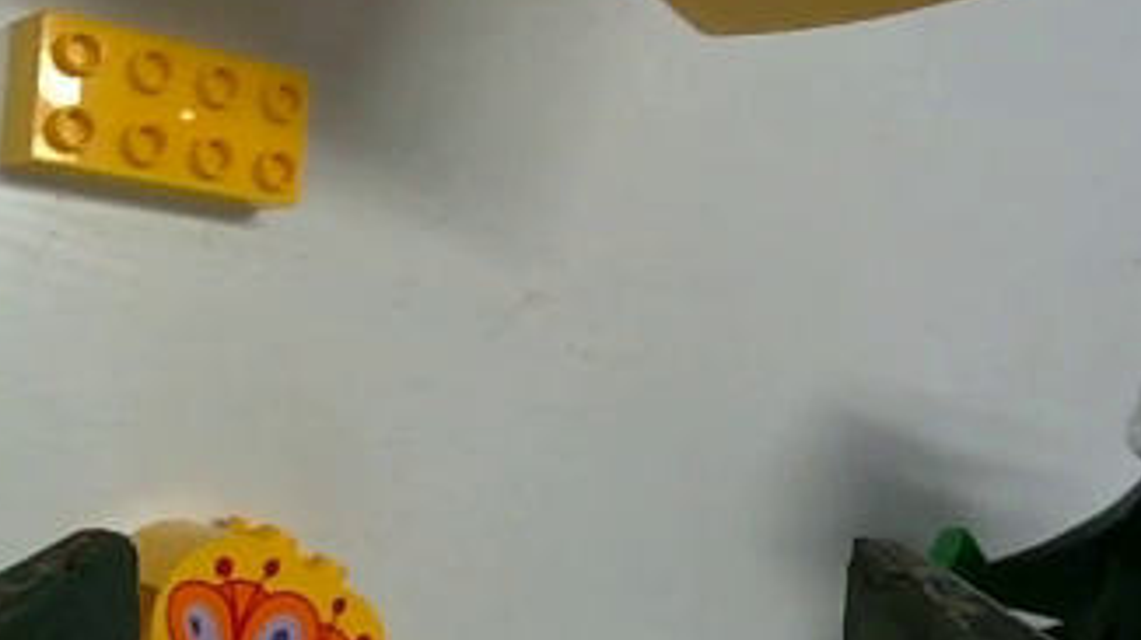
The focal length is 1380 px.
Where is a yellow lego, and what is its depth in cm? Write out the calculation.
Pixel: (113, 103)
Opposite edges: (8, 87), (306, 131)
Size in the image = sqrt((306 - 8)**2 + (131 - 87)**2) = 301 px
Physical size ~ 6.6 cm
Distance = focal length * physical size / size in the image = 1380 * 6.6 / 301 = 30.3 cm
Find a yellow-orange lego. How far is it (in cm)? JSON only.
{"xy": [260, 634], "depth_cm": 30.9}
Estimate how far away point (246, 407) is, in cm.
33.7
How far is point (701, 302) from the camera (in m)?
0.440
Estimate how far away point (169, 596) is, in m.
0.294
